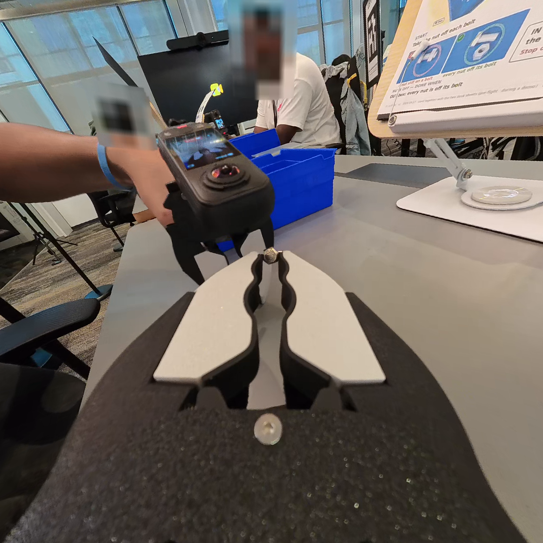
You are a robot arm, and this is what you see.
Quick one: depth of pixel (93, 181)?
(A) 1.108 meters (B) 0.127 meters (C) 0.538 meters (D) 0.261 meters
D
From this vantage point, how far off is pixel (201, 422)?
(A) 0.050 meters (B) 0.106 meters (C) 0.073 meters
A
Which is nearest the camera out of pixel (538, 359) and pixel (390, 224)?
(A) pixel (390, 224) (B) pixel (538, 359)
B
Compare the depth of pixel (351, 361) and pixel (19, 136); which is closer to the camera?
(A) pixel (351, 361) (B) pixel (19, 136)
A
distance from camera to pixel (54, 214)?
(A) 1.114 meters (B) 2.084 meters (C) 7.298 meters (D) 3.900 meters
D
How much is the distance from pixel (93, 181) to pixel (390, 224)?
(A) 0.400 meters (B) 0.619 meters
A
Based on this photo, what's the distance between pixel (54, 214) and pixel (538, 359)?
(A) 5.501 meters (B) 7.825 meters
A
